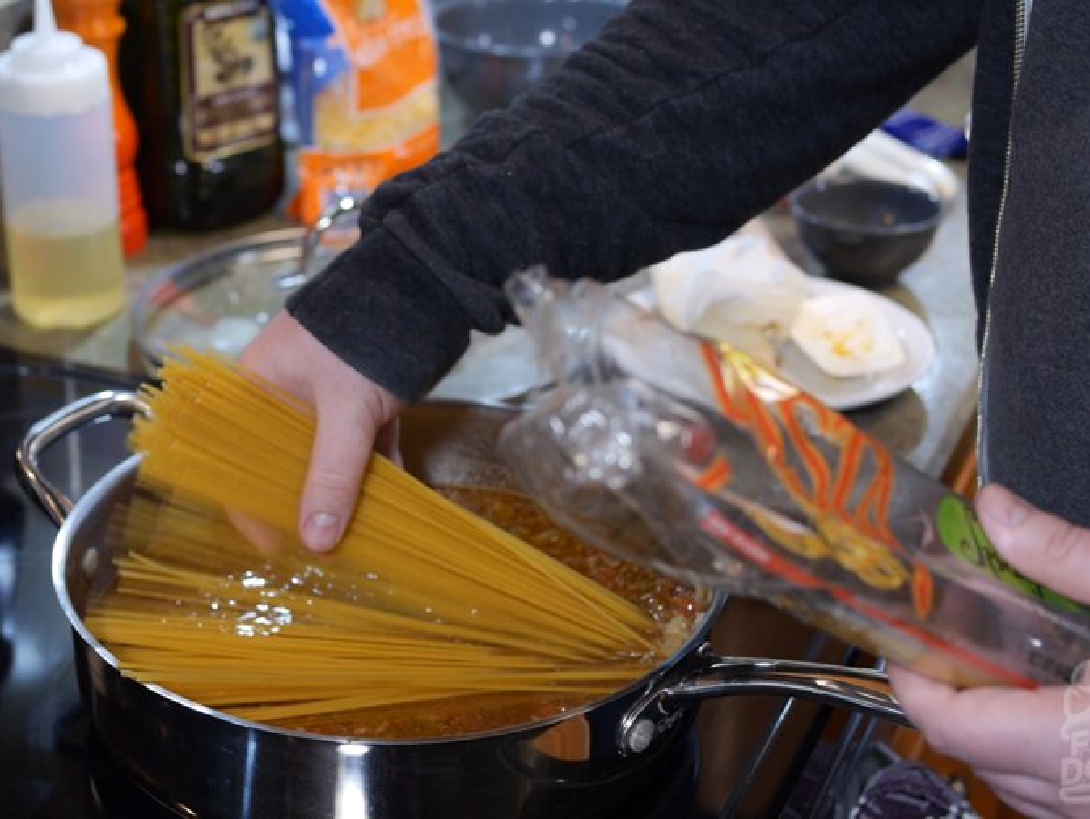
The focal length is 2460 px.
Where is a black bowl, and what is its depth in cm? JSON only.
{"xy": [866, 227], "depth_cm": 167.6}
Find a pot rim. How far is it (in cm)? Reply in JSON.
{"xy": [167, 693], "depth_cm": 108.8}
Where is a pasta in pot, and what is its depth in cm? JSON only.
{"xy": [367, 596], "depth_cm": 121.1}
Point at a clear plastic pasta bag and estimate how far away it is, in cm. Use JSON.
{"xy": [767, 496], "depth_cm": 99.7}
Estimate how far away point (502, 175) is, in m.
1.210
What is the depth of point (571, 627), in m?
1.177
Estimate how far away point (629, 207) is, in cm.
124.4
